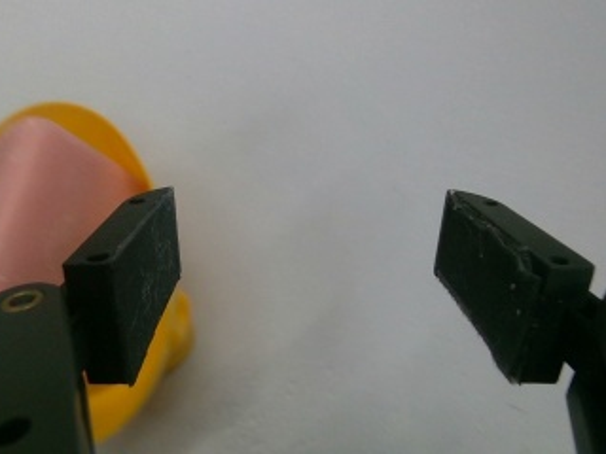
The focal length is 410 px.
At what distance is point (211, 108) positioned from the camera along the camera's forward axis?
0.233 m

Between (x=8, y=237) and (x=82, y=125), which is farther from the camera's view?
(x=82, y=125)

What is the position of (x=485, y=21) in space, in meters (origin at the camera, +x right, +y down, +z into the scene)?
(0.121, -0.137, 0.278)

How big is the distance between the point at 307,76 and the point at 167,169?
102mm

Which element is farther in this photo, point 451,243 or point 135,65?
point 135,65

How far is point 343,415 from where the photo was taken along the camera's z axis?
0.545 feet

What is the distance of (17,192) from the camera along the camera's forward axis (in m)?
0.106

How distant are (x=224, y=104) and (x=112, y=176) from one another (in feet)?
0.389

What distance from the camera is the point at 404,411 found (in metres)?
0.168

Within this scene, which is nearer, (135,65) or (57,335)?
(57,335)

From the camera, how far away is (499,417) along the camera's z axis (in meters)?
0.170

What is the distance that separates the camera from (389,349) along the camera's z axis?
0.588 ft

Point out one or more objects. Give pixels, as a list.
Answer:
- yellow-orange core [120,407]

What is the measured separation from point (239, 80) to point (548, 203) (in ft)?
0.600

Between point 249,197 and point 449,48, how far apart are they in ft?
0.545

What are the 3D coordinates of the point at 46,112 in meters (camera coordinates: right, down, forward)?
(-0.103, -0.046, 0.158)

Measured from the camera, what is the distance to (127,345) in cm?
7.6

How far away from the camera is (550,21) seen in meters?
0.278
